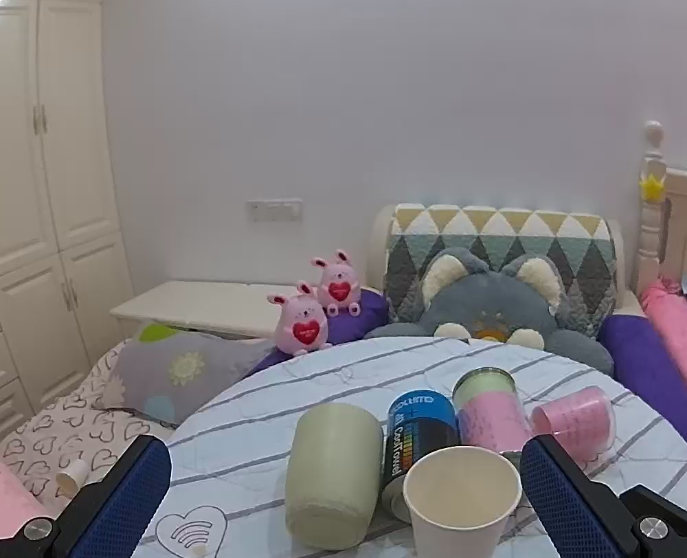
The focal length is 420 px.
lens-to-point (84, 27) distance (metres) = 1.5
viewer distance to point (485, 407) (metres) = 0.3
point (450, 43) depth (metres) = 1.1
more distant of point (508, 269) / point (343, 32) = point (343, 32)
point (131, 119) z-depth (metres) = 1.7
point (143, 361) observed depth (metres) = 1.2
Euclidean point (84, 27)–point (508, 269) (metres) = 2.2
